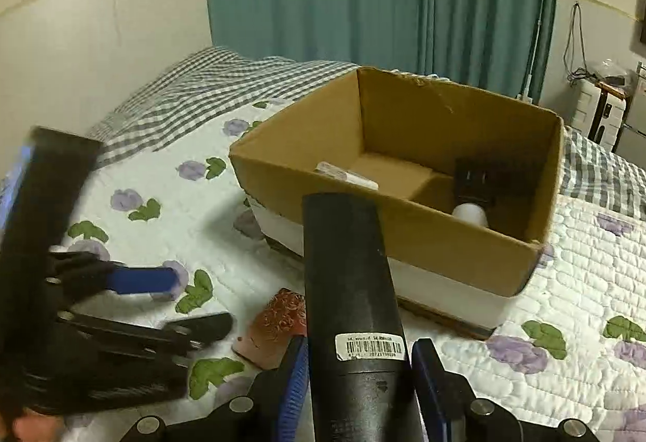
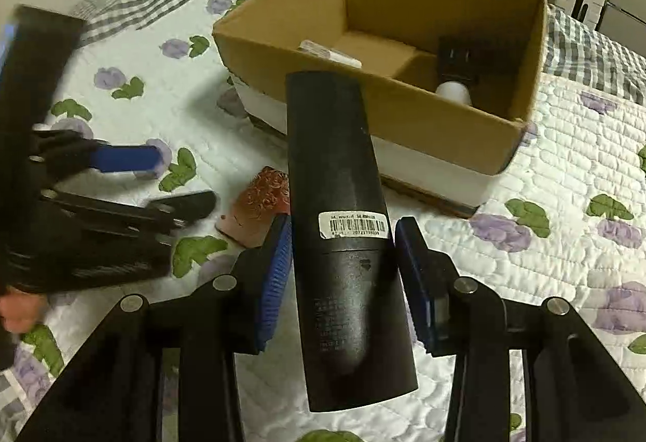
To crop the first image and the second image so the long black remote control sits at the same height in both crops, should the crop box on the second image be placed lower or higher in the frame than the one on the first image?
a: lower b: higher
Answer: b
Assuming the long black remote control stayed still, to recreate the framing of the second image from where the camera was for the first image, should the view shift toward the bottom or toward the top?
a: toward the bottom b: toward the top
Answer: a
